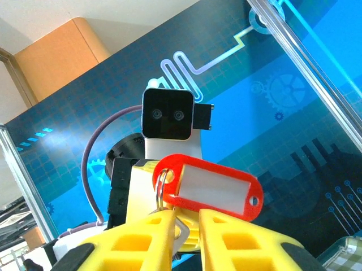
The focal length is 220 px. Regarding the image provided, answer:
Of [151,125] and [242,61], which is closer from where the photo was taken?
[151,125]

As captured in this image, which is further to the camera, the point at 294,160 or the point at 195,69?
the point at 195,69

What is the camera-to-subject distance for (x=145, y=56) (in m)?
0.80

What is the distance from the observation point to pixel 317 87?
73.7 centimetres

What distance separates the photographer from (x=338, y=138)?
0.72m

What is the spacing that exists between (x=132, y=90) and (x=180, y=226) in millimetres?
736

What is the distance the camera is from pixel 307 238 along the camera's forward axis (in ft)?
2.26

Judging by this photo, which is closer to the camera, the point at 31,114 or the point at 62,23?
the point at 31,114

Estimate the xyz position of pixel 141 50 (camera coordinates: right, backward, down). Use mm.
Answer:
(-146, -803, -316)

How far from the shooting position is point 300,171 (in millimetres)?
717

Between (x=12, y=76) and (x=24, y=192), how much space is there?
150.7 centimetres

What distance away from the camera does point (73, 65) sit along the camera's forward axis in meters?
1.81

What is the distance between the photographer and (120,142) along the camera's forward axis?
26.3 centimetres

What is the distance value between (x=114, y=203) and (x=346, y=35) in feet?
2.36

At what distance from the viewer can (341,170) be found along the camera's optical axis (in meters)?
0.71

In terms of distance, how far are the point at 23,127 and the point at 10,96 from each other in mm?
1390

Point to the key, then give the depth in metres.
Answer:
(181, 230), 0.105 metres

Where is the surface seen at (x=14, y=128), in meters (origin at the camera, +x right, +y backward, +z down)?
(-0.606, -0.793, -0.034)
